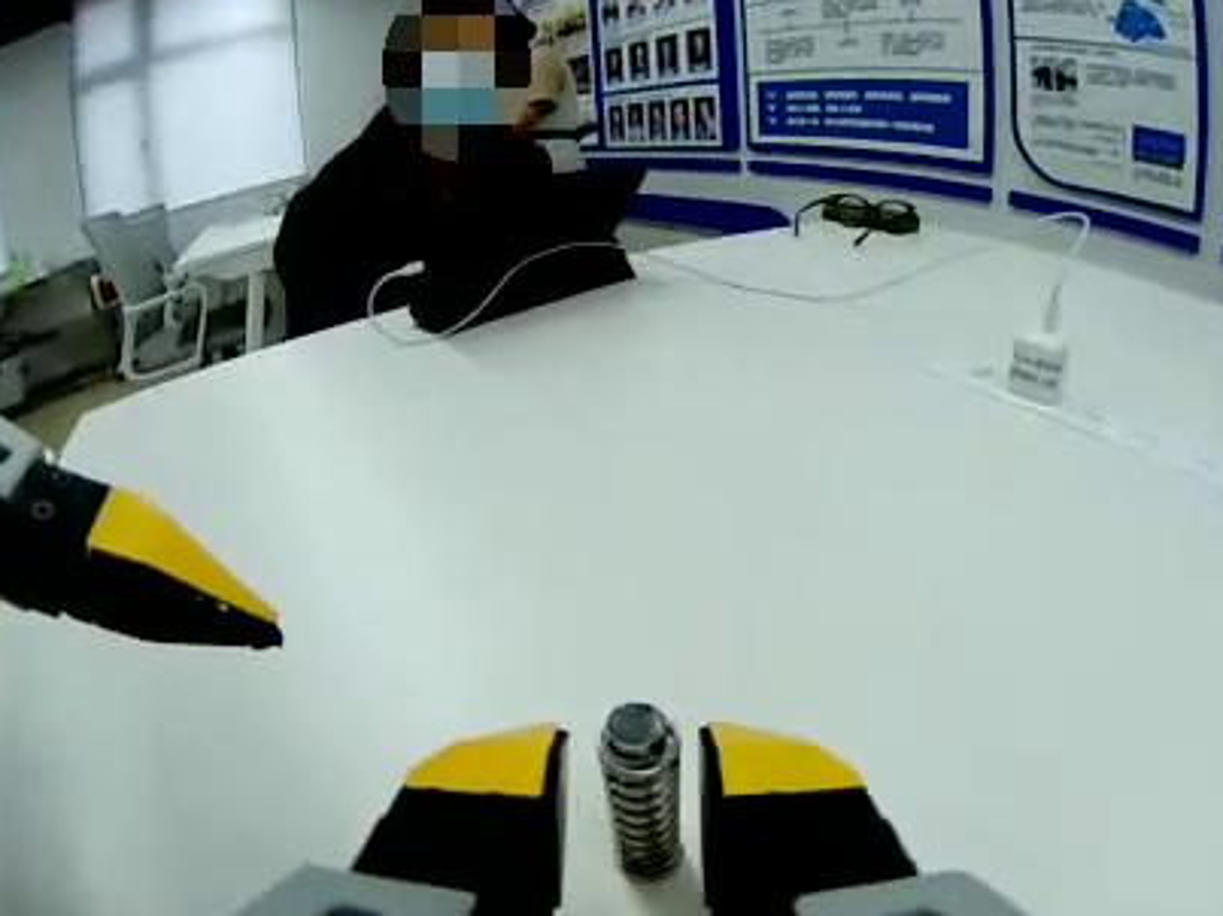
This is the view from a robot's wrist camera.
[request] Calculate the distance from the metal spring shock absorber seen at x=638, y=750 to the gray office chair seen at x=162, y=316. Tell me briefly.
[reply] Roughly 244.0 centimeters.
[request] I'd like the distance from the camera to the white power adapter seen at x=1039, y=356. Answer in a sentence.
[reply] It's roughly 32.8 centimeters from the lens.
